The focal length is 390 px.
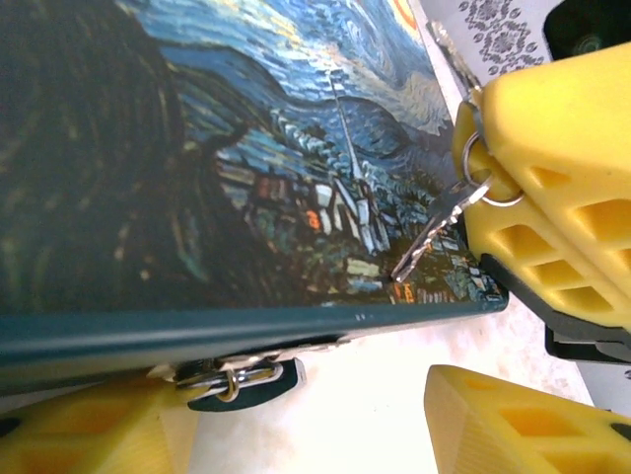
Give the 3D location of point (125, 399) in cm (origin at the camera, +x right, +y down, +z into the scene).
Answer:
(-3.4, 3.0, 7.2)

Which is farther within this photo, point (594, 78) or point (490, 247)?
point (490, 247)

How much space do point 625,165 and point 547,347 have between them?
0.100 meters

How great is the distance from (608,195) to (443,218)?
0.088 feet

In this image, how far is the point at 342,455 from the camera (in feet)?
0.473

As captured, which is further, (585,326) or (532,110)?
(585,326)

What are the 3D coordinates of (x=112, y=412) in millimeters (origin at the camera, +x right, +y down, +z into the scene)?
(-36, 32, 71)

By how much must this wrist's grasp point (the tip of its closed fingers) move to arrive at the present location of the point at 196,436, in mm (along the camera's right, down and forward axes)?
(-32, 20, 13)

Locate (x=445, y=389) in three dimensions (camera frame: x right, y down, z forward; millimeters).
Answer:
(29, 32, 82)

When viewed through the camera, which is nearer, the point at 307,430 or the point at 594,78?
the point at 594,78

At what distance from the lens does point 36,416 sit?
2.57 inches

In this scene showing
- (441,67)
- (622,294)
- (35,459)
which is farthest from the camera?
(441,67)

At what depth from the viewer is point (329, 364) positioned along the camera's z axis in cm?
15.6

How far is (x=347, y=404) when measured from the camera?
156 mm

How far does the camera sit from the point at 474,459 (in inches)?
2.69

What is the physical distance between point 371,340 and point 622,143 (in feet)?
0.455

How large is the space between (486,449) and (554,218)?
0.044 meters

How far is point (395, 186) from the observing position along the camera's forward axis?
7.7cm

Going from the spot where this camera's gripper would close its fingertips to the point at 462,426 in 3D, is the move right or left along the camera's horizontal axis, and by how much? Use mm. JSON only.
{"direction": "right", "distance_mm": 29}

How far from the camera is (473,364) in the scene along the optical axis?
0.852 feet

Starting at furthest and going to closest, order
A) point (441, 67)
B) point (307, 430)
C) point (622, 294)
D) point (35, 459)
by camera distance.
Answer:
point (441, 67) → point (307, 430) → point (622, 294) → point (35, 459)

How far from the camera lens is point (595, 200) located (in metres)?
0.067

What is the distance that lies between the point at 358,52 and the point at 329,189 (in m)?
0.044

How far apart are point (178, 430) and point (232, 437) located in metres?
0.038

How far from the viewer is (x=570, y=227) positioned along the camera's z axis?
7.4 cm

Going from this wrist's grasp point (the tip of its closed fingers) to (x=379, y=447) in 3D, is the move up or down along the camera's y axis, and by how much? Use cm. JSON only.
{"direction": "down", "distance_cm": 5.2}

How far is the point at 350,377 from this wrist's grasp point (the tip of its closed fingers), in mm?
75
